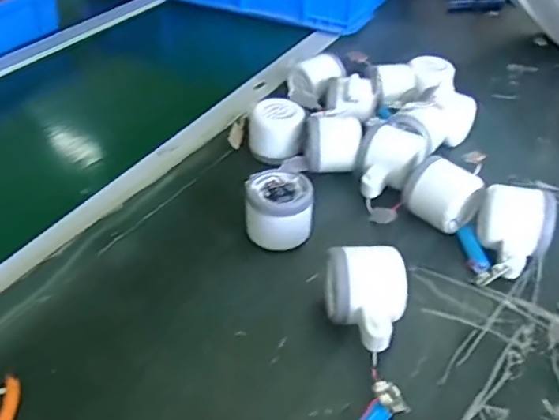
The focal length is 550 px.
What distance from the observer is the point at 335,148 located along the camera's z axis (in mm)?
566

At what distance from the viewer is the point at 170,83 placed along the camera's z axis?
1.160 metres

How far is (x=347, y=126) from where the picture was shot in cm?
57.0

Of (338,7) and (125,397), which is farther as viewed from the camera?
(338,7)

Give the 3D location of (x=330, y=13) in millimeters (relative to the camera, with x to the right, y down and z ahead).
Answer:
(80, -308, 857)

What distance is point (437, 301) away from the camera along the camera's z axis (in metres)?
0.451

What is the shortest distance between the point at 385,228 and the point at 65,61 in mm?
787

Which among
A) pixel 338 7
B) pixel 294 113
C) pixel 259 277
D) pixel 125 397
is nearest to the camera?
pixel 125 397

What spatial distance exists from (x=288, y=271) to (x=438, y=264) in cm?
13.4

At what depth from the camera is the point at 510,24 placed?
93.9 centimetres

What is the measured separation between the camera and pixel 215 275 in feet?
1.536

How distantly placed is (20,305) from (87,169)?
785 mm

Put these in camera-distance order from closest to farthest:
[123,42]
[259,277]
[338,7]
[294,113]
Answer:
[259,277]
[294,113]
[338,7]
[123,42]

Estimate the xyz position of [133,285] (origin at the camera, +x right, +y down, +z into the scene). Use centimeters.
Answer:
(-12.1, 6.2, 45.2)

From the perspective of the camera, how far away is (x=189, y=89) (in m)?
1.179

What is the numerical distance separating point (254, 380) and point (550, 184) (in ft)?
1.258

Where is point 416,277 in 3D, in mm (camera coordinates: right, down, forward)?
(118, 58, 472)

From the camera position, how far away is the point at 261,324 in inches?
17.02

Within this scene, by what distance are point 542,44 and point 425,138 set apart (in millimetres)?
440

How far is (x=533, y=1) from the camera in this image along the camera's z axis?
77.7 cm

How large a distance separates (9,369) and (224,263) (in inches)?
7.17

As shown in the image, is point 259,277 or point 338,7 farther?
point 338,7

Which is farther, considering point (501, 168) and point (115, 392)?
point (501, 168)
